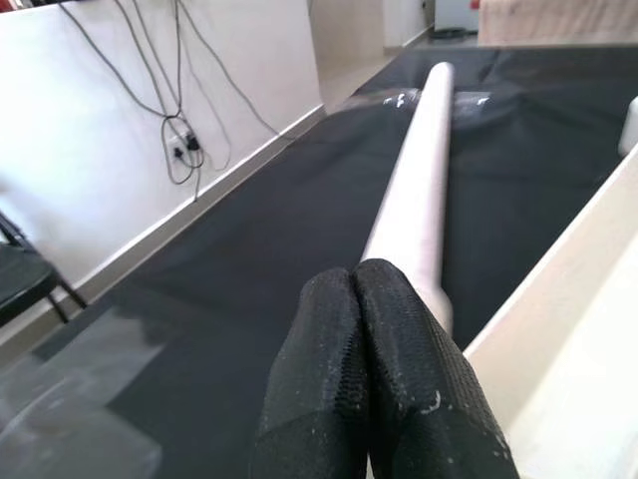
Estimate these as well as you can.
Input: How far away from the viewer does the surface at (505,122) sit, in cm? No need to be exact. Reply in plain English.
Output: It's 36 cm away.
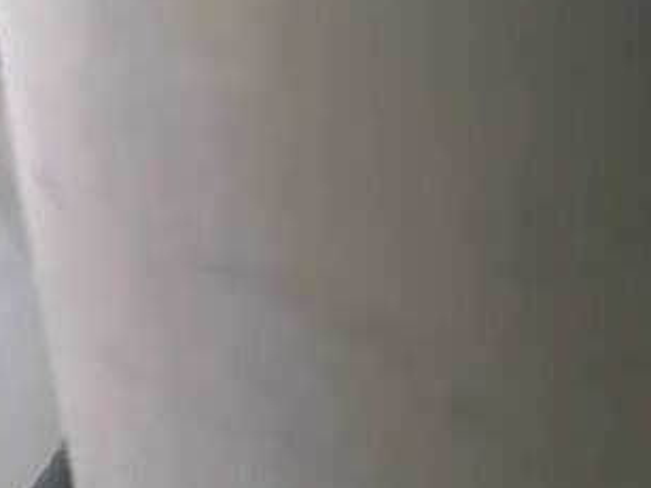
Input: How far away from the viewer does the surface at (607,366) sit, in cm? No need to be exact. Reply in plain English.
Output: It's 5 cm away.
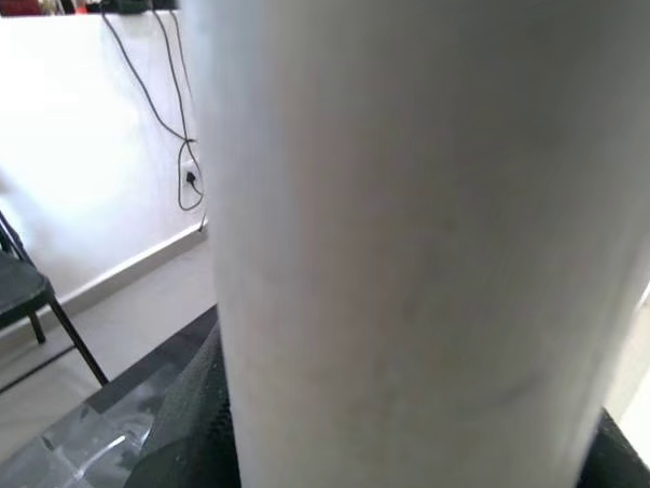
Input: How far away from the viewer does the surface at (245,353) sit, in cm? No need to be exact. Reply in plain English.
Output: It's 6 cm away.
